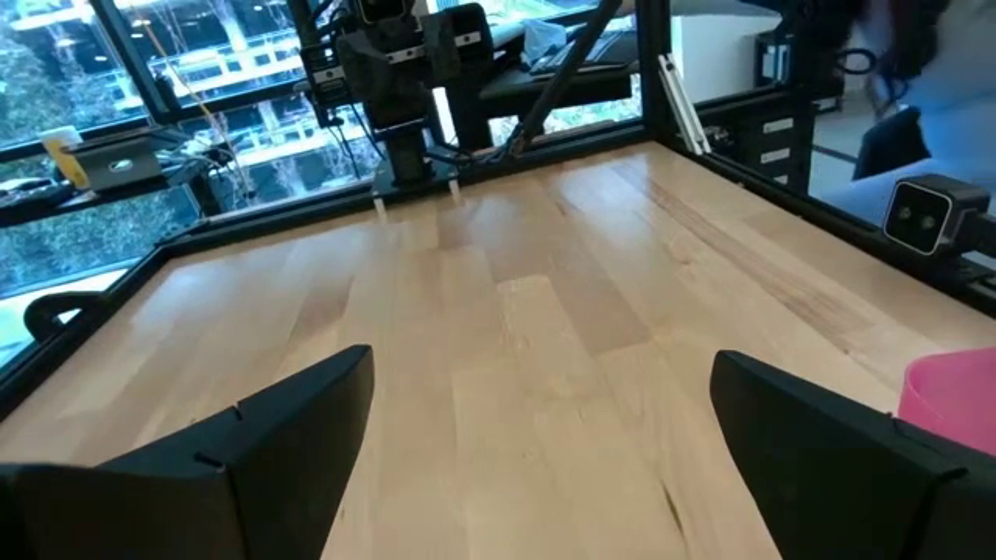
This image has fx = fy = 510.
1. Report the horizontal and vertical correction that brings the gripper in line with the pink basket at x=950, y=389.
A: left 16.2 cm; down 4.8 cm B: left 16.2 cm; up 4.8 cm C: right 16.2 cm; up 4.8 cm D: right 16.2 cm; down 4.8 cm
D: right 16.2 cm; down 4.8 cm
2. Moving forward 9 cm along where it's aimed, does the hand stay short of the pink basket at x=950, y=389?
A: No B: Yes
A: No
